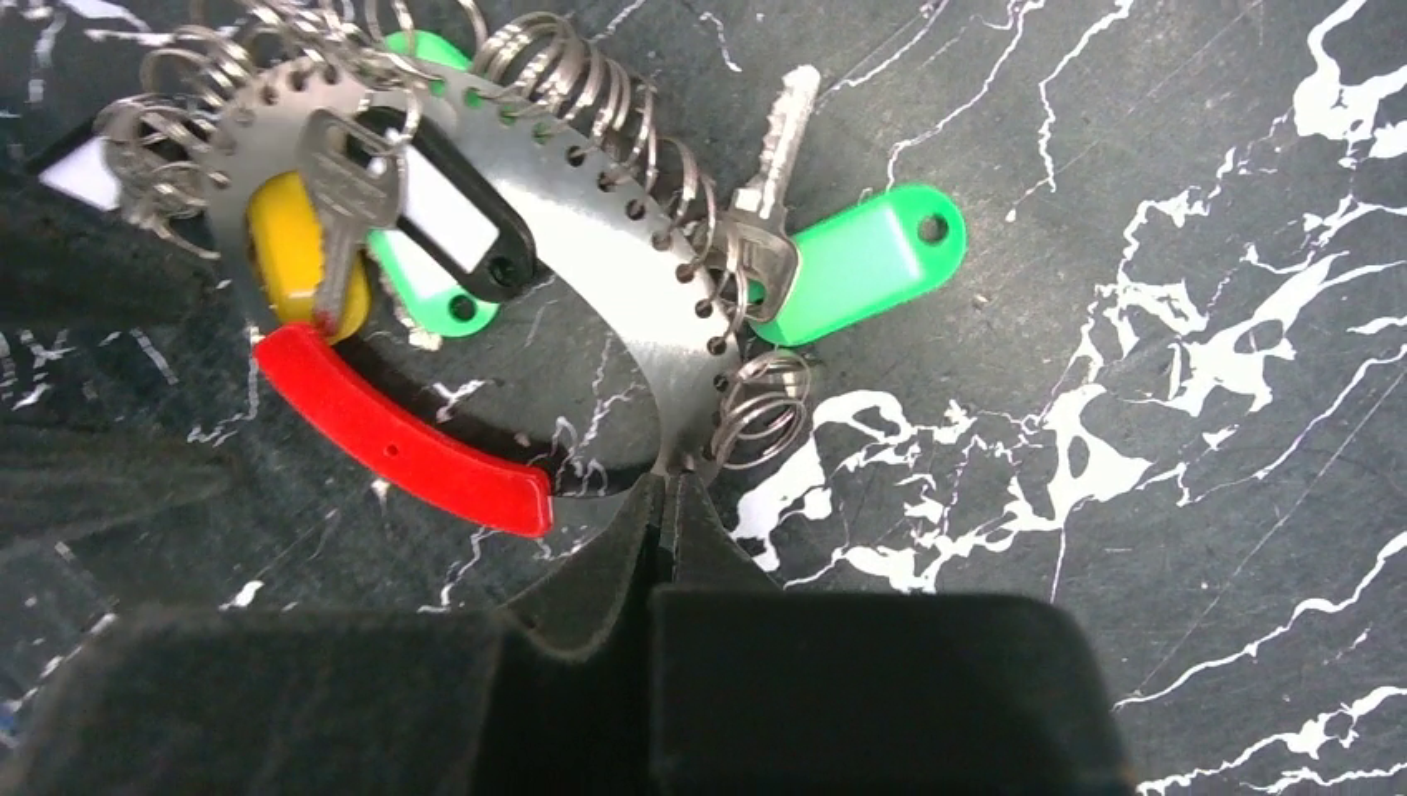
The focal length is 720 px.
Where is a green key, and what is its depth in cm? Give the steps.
Pixel: (881, 252)
Endpoints: (788, 297), (961, 216)
Size in the image = √((961 - 788)² + (297 - 216)²) = 191 px
Physical size ≈ 3.8 cm
Distance = focal length × physical size / size in the image = 720 × 3.8 / 191 = 14.3 cm
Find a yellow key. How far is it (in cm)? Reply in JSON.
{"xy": [286, 231], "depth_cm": 16.1}
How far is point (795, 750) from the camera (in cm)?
3.0
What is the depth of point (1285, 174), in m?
0.14
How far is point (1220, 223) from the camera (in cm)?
14.4
